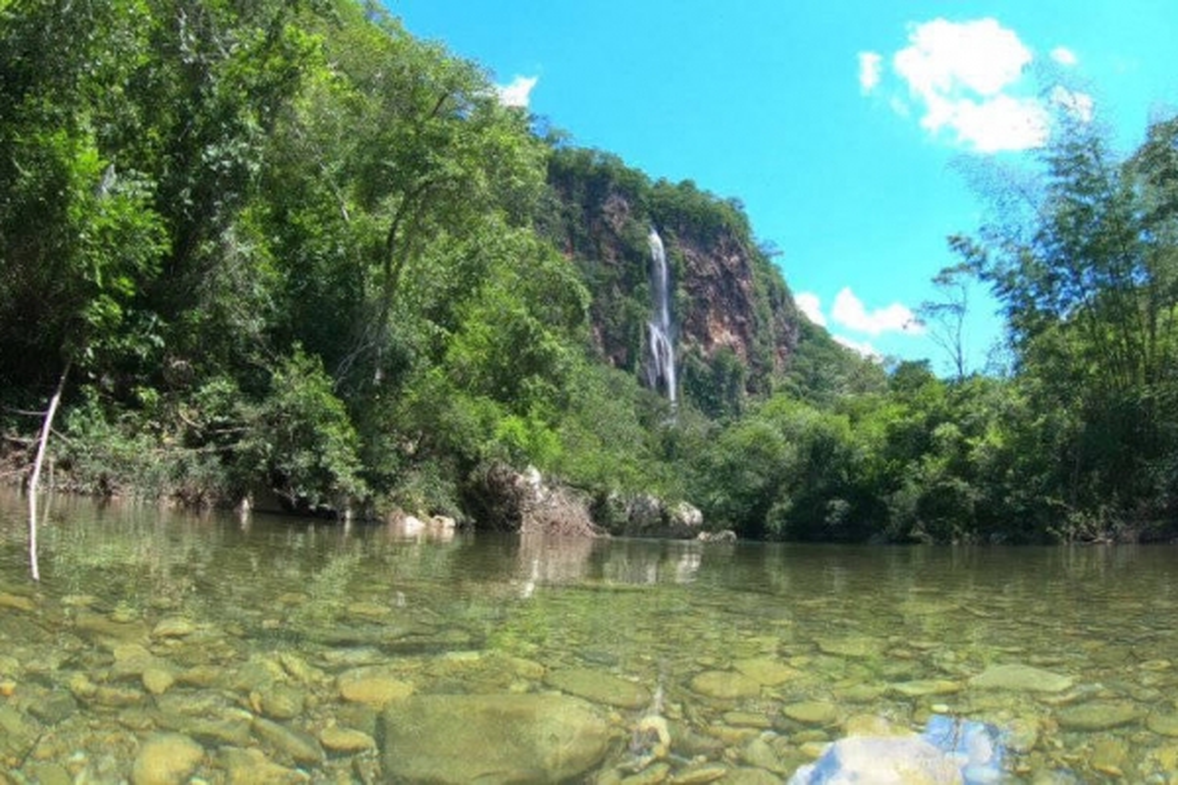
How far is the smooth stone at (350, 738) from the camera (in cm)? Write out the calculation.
Edges: (318, 736), (375, 746)
Actual size ≈ 17.0 cm
Apparent size = sqrt((375 - 318)^2 + (746 - 736)^2) = 58 px
Focal length ≈ 830 px
Depth = focal length * actual size / apparent size = 830 * 17.0 / 58 = 243.3 cm
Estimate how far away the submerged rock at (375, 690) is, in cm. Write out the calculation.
Edges: (336, 685), (414, 691)
Actual size ≈ 27.8 cm
Apparent size = sqrt((414 - 336)^2 + (691 - 685)^2) = 78 px
Depth = focal length * actual size / apparent size = 830 * 27.8 / 78 = 295.8 cm
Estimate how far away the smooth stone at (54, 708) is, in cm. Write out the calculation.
Edges: (28, 709), (75, 709)
Actual size ≈ 14.2 cm
Apparent size = 75 - 28 = 47 px
Depth = focal length * actual size / apparent size = 830 * 14.2 / 47 = 250.8 cm
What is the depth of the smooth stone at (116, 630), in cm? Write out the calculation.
Edges: (73, 623), (149, 641)
Actual size ≈ 32.2 cm
Apparent size = sqrt((149 - 73)^2 + (641 - 623)^2) = 78 px
Depth = focal length * actual size / apparent size = 830 * 32.2 / 78 = 342.6 cm
